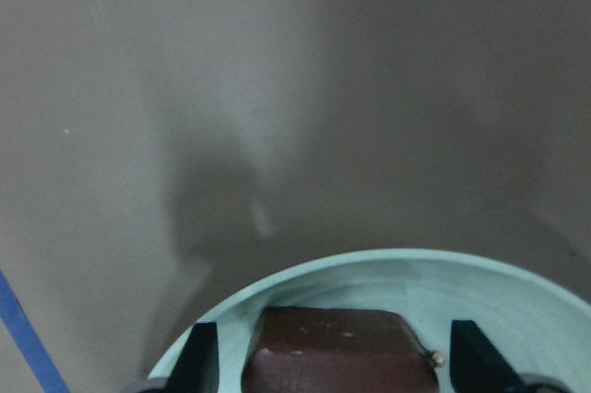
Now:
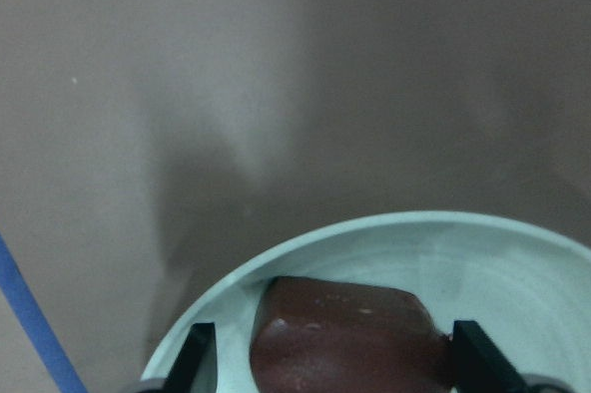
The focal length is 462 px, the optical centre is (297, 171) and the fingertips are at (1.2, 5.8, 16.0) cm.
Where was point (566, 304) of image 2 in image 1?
[542, 333]
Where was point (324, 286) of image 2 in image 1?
[310, 314]
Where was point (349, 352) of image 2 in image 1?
[331, 376]
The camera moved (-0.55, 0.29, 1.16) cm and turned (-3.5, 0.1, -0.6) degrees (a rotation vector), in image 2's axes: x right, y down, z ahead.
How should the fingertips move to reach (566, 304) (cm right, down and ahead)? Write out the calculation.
In image 1: (542, 333)
Lens distortion: small
Corrected for the turn = (542, 333) rotated by (3.5, -0.1, 0.6) degrees = (535, 304)
Shift in x = 535 - 566 = -31 px
Pixels from centre = 535 - 297 = 238 px
Depth = (focal length * move right - pixels from centre * move ahead) / shift = (462 * (-0.55) - 238 * 1.16) / (-31) = (-254.1 - 276.08) / (-31) = -530.18 / (-31) = 17.1 cm
Right of the camera = (x - centre x) * depth / focal length = (566 - 297) * 17.1 / 462 = 10.0 cm
Down from the camera = (y - centre y) * depth / focal length = (304 - 171) * 17.1 / 462 = 4.9 cm
From the fingertips = (right, down, depth) - fingertips = (10.0, 4.9, 17.1) - (1.2, 5.8, 16.0) = (8.8, -0.9, 1.1) cm
Between the fingers? no
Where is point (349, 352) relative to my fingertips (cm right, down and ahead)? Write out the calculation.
In image 1: (331, 376)
Lens distortion: small
Corrected for the turn = (331, 376) rotated by (3.5, -0.1, 0.6) degrees = (327, 343)
Shift in x = 327 - 349 = -22 px
Pixels from centre = 327 - 297 = 30 px
Depth = (focal length * move right - pixels from centre * move ahead) / shift = (462 * (-0.55) - 30 * 1.16) / (-22) = (-254.1 - 34.8) / (-22) = -288.9 / (-22) = 13.1 cm
Right of the camera = (x - centre x) * depth / focal length = (349 - 297) * 13.1 / 462 = 1.5 cm
Down from the camera = (y - centre y) * depth / focal length = (352 - 171) * 13.1 / 462 = 5.1 cm
From the fingertips = (right, down, depth) - fingertips = (1.5, 5.1, 13.1) - (1.2, 5.8, 16.0) = (0.3, -0.7, -2.9) cm
Between the fingers? maybe
